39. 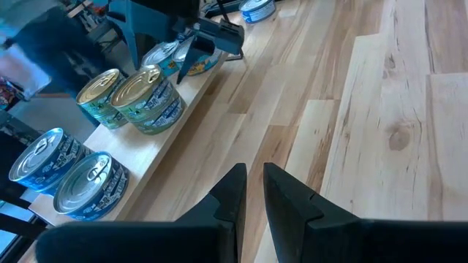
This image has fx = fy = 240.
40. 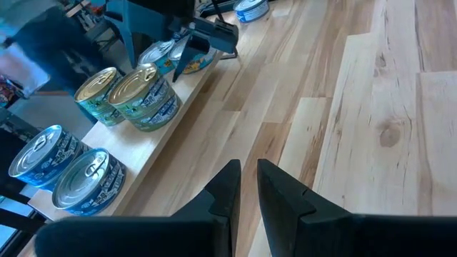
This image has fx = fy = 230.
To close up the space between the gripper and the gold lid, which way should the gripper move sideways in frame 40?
Left
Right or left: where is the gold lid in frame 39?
Left
